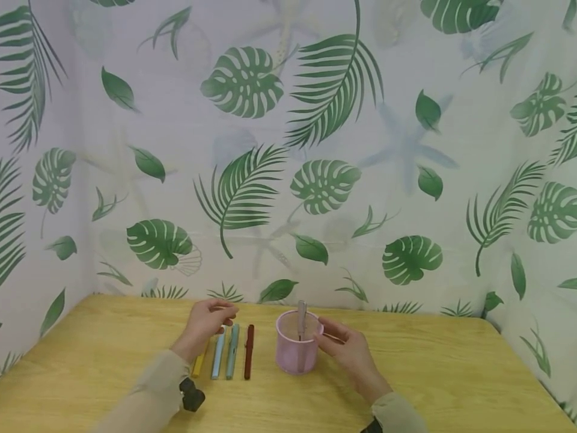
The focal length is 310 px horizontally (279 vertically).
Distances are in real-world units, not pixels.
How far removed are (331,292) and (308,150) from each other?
0.39 meters

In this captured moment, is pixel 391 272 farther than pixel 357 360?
Yes

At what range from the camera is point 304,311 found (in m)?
0.62

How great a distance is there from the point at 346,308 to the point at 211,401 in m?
0.39

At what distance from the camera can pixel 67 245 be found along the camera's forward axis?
0.65 meters

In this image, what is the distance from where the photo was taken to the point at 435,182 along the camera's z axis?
2.111ft

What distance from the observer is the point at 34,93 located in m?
0.50

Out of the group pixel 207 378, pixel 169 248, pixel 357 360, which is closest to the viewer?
pixel 357 360

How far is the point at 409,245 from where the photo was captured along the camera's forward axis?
703 millimetres

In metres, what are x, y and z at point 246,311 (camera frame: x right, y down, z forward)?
(-0.102, 0.252, 0.748)

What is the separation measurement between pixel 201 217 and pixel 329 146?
323mm

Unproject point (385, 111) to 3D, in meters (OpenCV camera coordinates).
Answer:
(0.186, -0.223, 0.594)

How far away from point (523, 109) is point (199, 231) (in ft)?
2.27

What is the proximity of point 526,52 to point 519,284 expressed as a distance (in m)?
0.50

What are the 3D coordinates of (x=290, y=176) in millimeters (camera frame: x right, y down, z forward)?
(4, -92, 642)

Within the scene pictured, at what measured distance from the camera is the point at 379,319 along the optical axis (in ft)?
2.45

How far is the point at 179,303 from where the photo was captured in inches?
30.13

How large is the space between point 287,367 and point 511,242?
1.893 feet

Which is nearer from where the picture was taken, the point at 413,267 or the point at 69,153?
the point at 69,153

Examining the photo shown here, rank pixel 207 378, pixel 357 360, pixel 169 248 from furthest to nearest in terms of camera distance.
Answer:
pixel 169 248
pixel 207 378
pixel 357 360

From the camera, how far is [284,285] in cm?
75.7

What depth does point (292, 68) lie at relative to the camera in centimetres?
55.6

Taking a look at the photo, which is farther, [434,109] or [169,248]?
[169,248]
